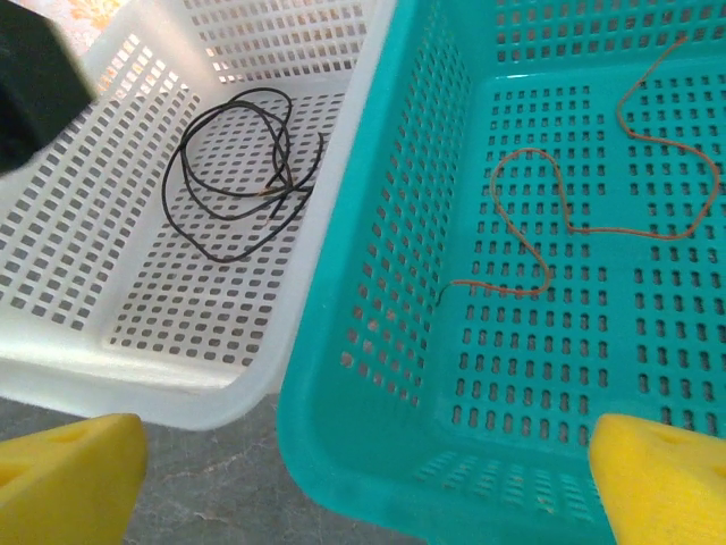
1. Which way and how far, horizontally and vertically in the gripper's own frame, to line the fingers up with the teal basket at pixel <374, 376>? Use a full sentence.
The alignment correction needed for the teal basket at pixel <374, 376> in the gripper frame is 0.3 centimetres to the right and 6.0 centimetres down.
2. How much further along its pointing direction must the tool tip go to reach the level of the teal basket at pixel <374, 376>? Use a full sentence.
For the fingertips to be even with the teal basket at pixel <374, 376>, the arm must advance 9.2 centimetres.
